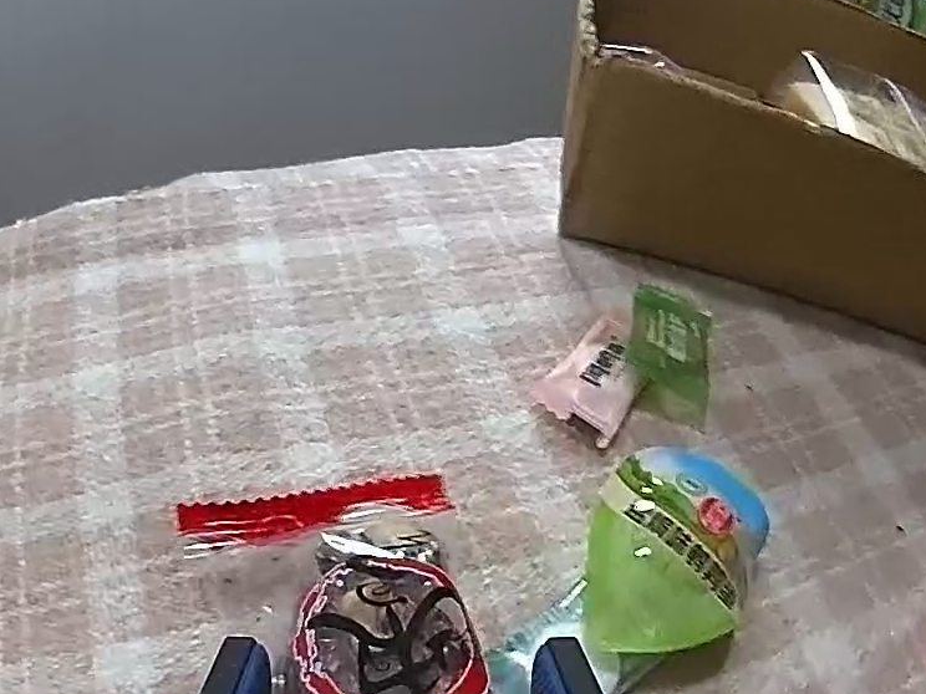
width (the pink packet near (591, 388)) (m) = 0.02
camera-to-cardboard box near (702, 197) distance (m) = 0.20
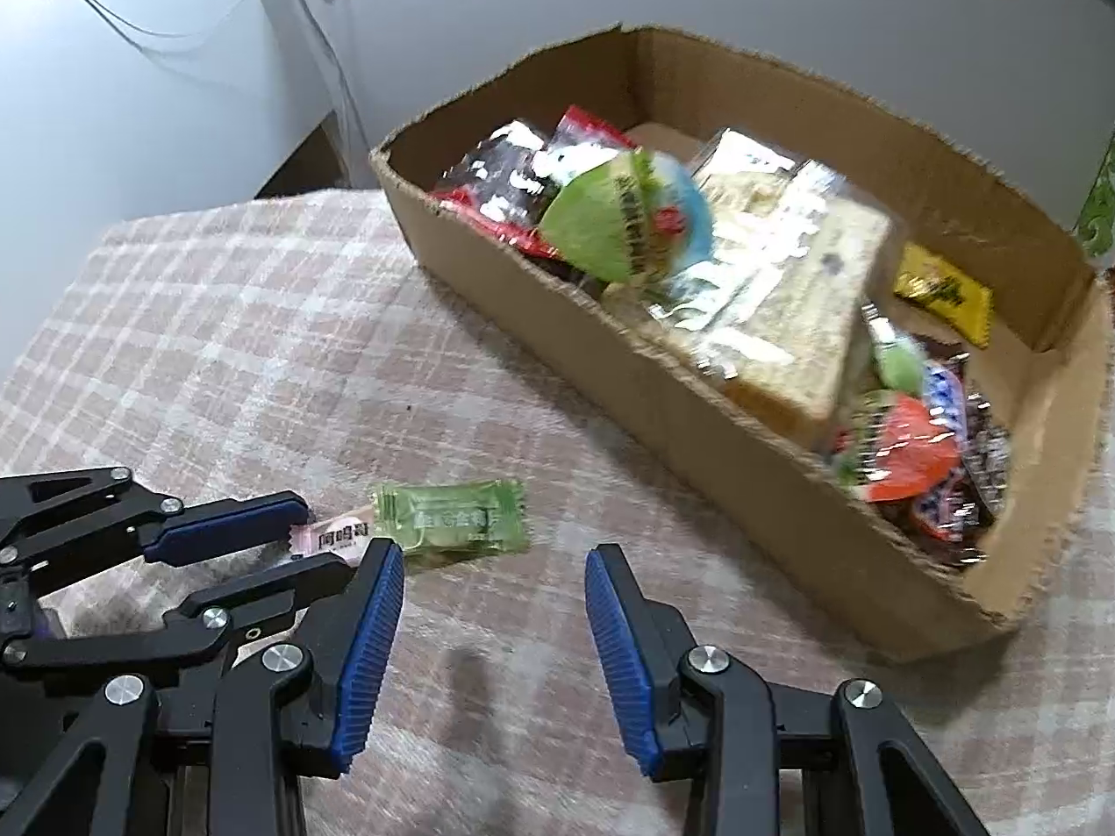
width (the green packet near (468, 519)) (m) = 0.02
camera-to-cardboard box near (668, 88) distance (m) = 0.23
